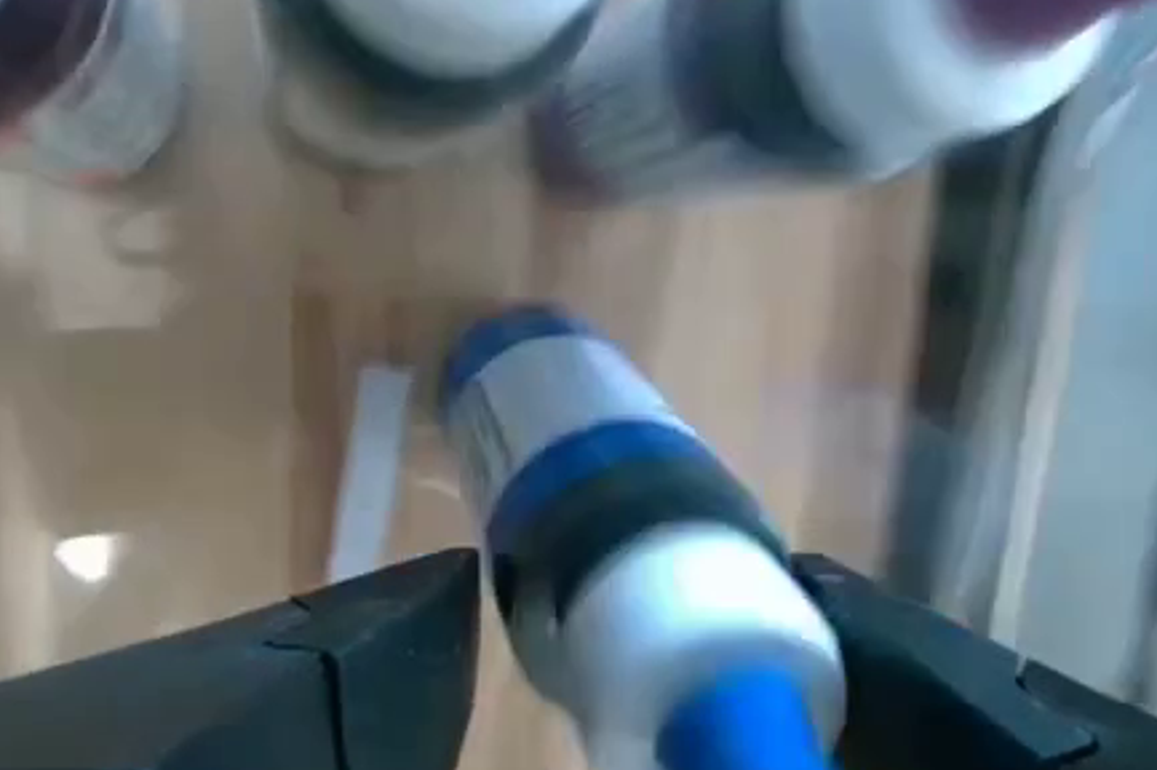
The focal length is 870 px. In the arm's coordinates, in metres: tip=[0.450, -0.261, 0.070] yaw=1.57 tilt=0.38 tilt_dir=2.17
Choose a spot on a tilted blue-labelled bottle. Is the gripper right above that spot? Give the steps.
Tilted blue-labelled bottle: pixel (599, 557)
Spot straight below the gripper: (508, 482)
Error right in the image ≈ -0.015 m (as if seen from straight overhead; perspective puts the point's pixel right of the landing spot)
Error up in the image ≈ 0.011 m (as if seen from straight overhead; perspective puts the point's pixel below the landing spot)
Image right, in the arm's axes = (cos(yaw), sin(yaw)) = (cos(1.57), sin(1.57)) = (0.001, 1.000)
Image up, in the arm's axes = (-sin(yaw), cos(yaw)) = (-1.000, 0.001)
Move = error right × image right + error up × image up = -0.015 × (0.001, 1.000) + 0.011 × (-1.000, 0.001) = (-0.011, -0.015) m
Target = tip + move = (0.450, -0.261) + (-0.011, -0.015) = (0.439, -0.276) m
Distance to move = √((-0.011)² + (-0.015)²) = 0.019 m
Lined up (within 0.02 m)? 0.019 < 0.02, so yes
